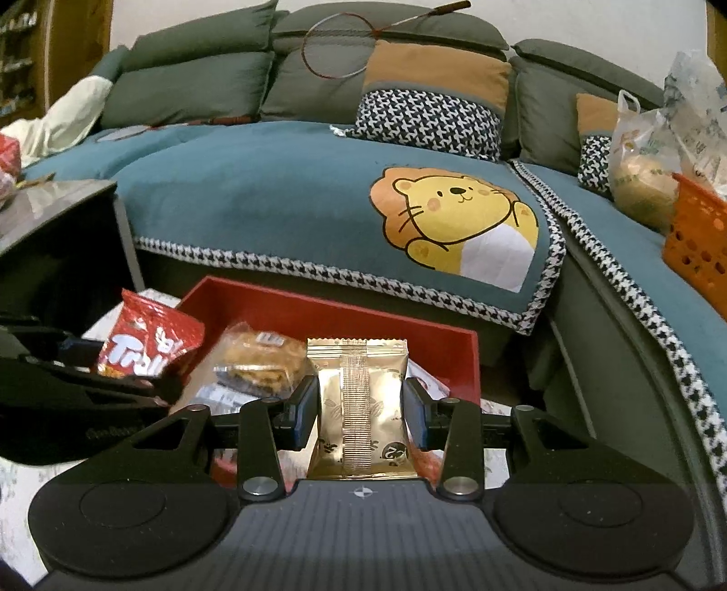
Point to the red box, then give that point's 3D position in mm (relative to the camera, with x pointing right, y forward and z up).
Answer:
[336,313], at (-25, 328, -5)

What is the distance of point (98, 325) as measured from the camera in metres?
0.35

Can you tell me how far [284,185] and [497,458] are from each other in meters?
0.41

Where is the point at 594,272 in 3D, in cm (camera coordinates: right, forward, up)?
(29.6, 35.9, 4.6)

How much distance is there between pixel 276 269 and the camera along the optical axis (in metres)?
0.48

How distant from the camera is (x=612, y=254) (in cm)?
34.0

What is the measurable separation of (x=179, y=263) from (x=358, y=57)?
30.56 inches

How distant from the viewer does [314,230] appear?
1.470 ft

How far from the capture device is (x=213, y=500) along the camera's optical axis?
0.05 meters

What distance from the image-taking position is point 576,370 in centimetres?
37.1

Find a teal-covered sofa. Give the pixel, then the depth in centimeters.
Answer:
(296, 195), 43.6 centimeters

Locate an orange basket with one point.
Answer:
(700, 237)

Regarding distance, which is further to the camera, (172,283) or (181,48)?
(181,48)

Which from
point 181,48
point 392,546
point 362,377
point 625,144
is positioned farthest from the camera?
point 181,48

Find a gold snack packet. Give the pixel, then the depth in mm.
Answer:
[358,409], 138 mm

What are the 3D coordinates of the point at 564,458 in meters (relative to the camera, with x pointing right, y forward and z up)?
(0.043, 0.058, -0.032)

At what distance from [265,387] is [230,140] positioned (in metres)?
0.57

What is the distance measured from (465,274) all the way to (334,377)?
33.8 centimetres

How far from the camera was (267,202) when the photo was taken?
44.4cm

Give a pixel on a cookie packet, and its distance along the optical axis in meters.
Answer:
(258,358), 0.291 meters

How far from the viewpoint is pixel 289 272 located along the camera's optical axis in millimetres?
485

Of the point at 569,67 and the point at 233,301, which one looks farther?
the point at 569,67
